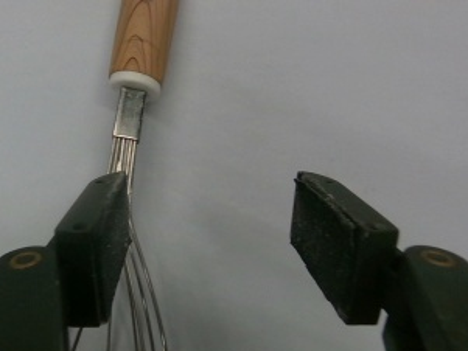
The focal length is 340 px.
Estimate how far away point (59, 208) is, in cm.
13.6
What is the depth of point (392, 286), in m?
0.071
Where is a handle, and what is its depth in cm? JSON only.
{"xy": [145, 22], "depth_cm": 12.9}
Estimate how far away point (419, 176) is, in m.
0.146
